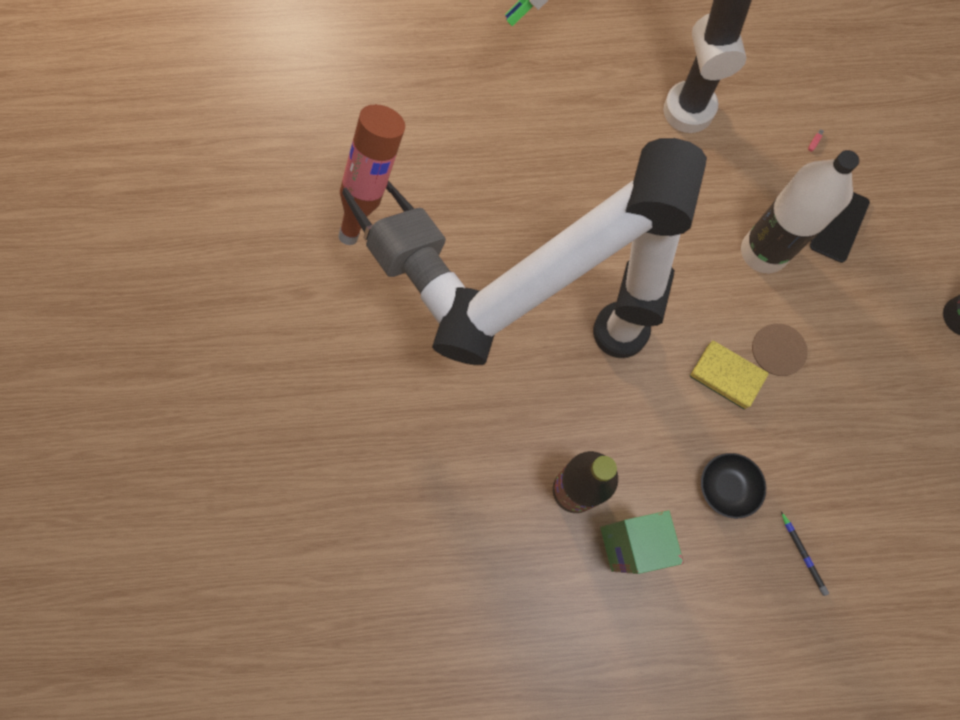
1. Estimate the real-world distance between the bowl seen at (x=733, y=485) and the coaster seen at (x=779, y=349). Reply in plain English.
Straight-line distance, the bowl seen at (x=733, y=485) to the coaster seen at (x=779, y=349): 26cm.
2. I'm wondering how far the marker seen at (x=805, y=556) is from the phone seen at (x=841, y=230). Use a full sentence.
The distance of the phone seen at (x=841, y=230) from the marker seen at (x=805, y=556) is about 59cm.
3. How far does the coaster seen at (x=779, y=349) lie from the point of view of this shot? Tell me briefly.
The depth of the coaster seen at (x=779, y=349) is 126cm.
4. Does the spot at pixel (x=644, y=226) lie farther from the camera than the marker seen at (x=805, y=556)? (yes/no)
No
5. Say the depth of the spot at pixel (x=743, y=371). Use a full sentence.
In camera coordinates, the spot at pixel (x=743, y=371) has a depth of 123cm.
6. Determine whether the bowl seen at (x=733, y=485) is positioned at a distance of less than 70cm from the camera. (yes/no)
No
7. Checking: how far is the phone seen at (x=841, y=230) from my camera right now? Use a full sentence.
The picture puts the phone seen at (x=841, y=230) at a depth of 132cm.
